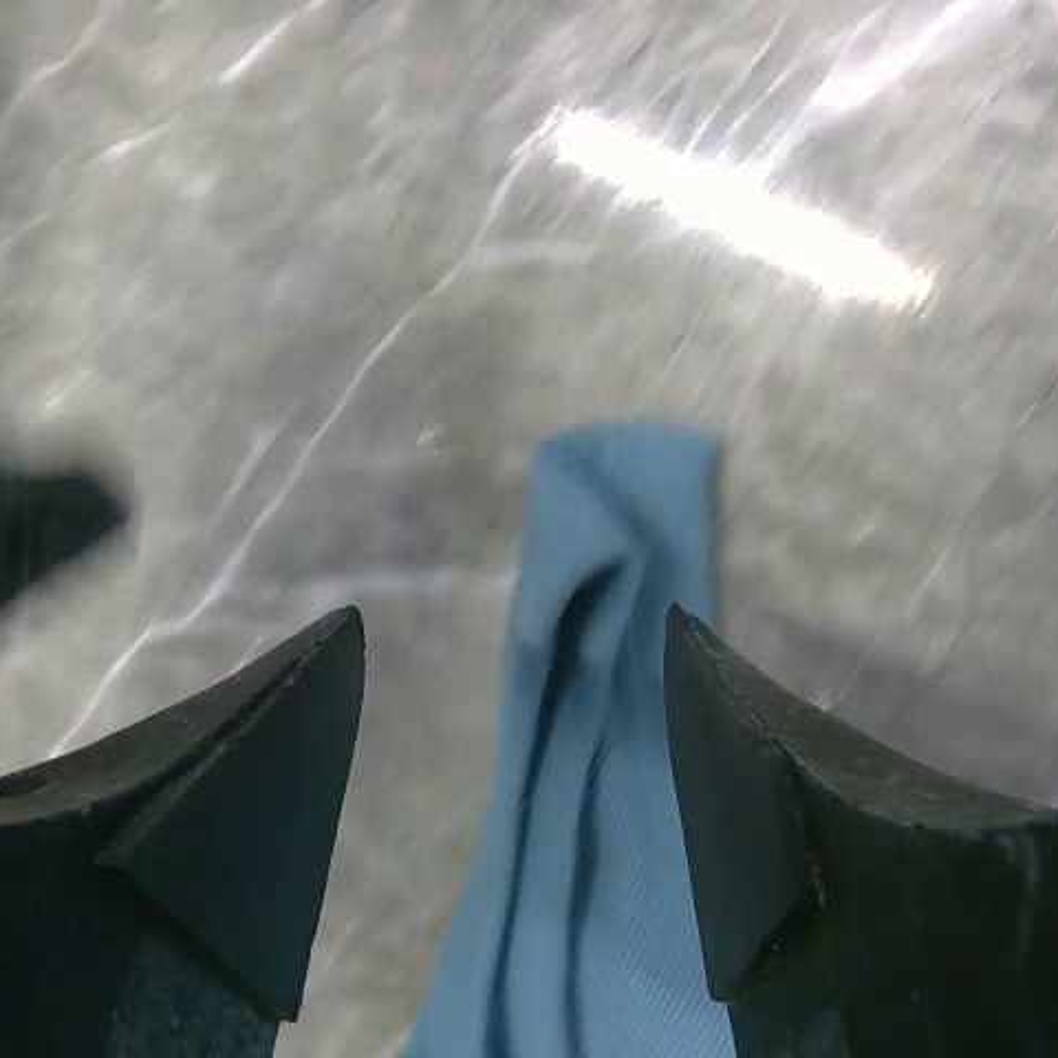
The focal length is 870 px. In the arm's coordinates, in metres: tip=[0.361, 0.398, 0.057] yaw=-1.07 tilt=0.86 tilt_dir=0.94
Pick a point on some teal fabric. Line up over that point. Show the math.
Teal fabric: at (574, 959)
Spot straight below the gripper: (583, 598)
Gap right in the picture ≈ -0.005 m
Gap up in the picture ≈ -0.087 m
Picture right, in the arm's axes = (cos(yaw), sin(yaw)) = (cos(-1.07), sin(-1.07)) = (0.480, -0.877)
Picture up, in the arm's axes = (-sin(yaw), cos(yaw)) = (0.877, 0.480)
Move = gap right × picture right + gap up × picture up = -0.005 × (0.480, -0.877) + (-0.087) × (0.877, 0.480) = (-0.079, -0.037) m
New position = tip + move = (0.361, 0.398) + (-0.079, -0.037) = (0.282, 0.361) m
Distance to move = √((-0.079)² + (-0.037)²) = 0.087 m
Lined up already (within 0.02 m)? 0.087 ≥ 0.02, so no
